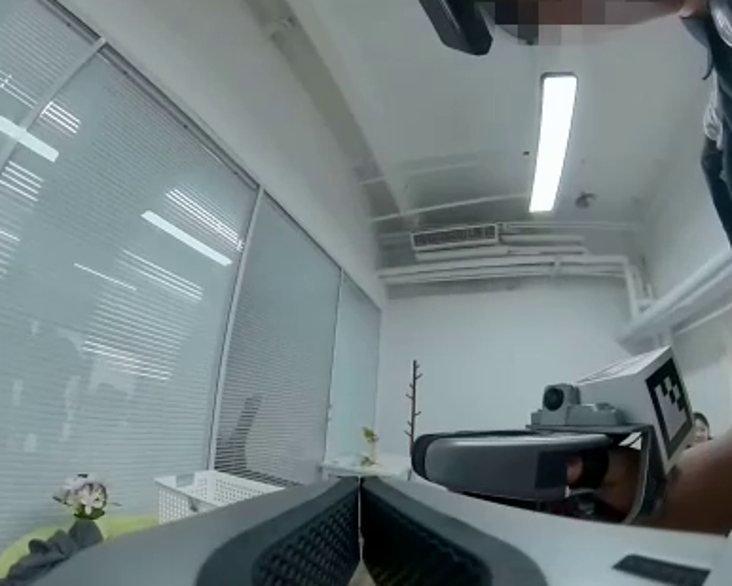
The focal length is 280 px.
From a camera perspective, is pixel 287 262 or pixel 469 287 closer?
pixel 287 262

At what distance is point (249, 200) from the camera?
150.7 centimetres

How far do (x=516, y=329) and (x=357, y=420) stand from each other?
1912mm

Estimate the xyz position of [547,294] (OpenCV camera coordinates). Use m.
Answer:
(2.009, -0.027, 2.914)

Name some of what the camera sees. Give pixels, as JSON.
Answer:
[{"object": "small flower ornament", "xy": [86, 497]}, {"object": "dark garment", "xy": [42, 558]}]

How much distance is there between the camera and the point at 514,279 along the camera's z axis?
3098 mm

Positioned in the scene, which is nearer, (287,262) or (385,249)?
(287,262)

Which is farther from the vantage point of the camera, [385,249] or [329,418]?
[385,249]

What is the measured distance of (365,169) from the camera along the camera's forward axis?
279.5cm

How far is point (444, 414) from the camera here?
8.706 feet

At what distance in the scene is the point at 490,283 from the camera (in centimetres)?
316.3

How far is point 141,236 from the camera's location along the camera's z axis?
0.93 m

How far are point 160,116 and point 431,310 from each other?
2895mm

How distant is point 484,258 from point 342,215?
1484mm

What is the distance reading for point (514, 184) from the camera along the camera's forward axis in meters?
2.61

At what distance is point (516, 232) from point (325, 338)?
2.25 m

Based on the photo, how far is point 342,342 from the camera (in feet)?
7.56

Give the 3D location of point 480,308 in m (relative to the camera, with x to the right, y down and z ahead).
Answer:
(1.271, 0.148, 3.065)
